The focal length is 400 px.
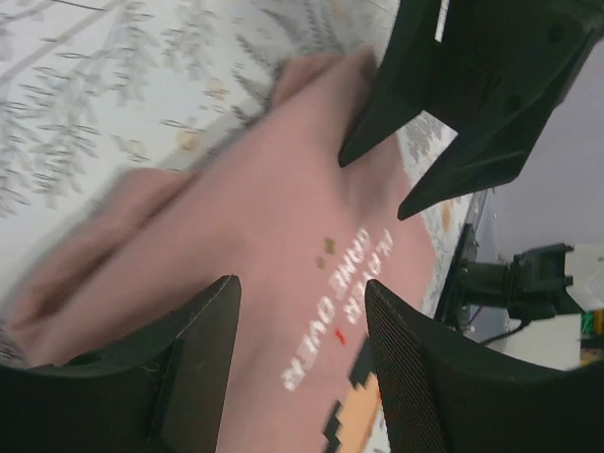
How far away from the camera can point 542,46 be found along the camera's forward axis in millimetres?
180

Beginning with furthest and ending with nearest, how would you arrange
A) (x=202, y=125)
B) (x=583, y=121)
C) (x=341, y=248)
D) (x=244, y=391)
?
(x=583, y=121)
(x=341, y=248)
(x=202, y=125)
(x=244, y=391)

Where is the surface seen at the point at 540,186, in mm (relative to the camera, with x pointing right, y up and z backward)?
(446, 74, -742)

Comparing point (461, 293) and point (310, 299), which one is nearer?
point (310, 299)

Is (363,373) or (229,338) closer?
(229,338)

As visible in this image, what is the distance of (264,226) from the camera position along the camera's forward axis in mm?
188

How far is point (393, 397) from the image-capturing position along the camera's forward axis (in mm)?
97

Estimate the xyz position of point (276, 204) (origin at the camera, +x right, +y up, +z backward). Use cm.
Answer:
(-1.2, 1.1, -19.6)

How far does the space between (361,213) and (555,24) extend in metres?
0.14

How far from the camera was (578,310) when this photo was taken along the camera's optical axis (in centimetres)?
46.5

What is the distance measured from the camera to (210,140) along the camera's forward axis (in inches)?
7.56

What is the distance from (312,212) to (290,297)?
5.0 cm

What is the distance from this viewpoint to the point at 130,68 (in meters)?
0.16

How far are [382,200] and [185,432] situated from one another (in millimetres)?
230

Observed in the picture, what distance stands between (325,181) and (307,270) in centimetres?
5.4

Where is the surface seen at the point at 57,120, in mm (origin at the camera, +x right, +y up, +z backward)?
(-83, 36, -136)

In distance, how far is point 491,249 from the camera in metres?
0.78

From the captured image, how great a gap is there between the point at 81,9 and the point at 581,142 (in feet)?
2.46

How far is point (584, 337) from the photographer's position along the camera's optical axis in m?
2.63

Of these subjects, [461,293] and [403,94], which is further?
[461,293]

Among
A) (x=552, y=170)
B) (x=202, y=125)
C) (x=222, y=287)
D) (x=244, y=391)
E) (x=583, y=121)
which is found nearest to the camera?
(x=222, y=287)

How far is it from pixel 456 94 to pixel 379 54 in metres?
0.12

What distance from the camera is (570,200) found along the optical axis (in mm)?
732
